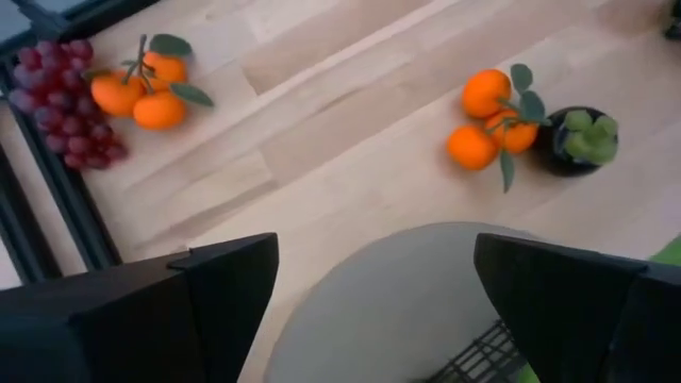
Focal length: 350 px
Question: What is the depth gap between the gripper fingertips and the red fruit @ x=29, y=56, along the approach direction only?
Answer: Something like 22.5 centimetres.

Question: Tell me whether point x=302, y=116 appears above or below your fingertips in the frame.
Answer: In the frame, point x=302, y=116 is above the fingertips.

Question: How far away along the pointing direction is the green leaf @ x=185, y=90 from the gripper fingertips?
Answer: Around 23.1 centimetres to go.

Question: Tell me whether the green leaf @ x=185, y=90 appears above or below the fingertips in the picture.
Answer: In the picture, the green leaf @ x=185, y=90 is above the fingertips.

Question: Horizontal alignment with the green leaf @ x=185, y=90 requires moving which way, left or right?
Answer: The green leaf @ x=185, y=90? left.

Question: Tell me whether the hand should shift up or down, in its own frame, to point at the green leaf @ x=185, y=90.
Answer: Move up.

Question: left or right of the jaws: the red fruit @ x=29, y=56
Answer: I'd say left.

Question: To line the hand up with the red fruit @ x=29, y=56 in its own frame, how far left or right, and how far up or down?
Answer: Move 28.6 centimetres left and 6.7 centimetres up.

